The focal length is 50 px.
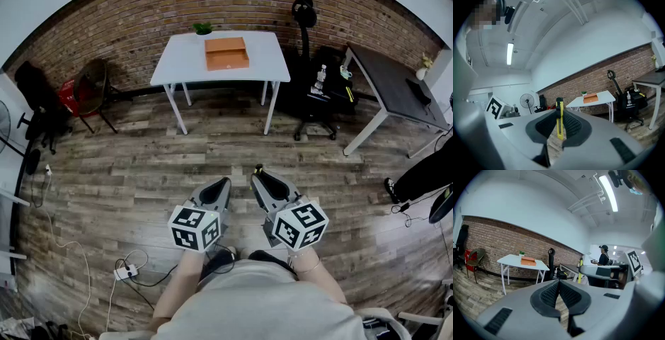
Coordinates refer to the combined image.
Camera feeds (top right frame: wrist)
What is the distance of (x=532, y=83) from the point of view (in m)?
3.169

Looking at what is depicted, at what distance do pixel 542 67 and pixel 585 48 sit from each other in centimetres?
204.0

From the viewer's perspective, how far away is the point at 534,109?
273.2 cm

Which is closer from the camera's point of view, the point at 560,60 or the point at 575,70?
the point at 575,70

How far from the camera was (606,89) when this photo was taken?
988mm

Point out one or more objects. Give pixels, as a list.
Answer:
- utility knife (560, 121)

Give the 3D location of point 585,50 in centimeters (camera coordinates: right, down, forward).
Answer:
(68.0, -91.0, 109.3)

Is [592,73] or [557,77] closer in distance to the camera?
[592,73]

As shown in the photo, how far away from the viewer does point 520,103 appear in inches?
90.14

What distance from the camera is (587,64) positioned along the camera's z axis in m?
1.122

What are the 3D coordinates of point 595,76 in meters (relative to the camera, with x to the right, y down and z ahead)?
(0.930, -0.212, 1.143)

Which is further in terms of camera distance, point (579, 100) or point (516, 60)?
point (516, 60)

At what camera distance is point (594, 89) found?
1184mm

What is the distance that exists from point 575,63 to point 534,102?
3.104 m

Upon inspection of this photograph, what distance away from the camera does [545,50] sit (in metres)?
2.103

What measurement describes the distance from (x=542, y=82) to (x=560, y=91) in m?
1.048

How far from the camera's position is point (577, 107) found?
124.5 centimetres

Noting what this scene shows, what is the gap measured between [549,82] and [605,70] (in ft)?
6.410
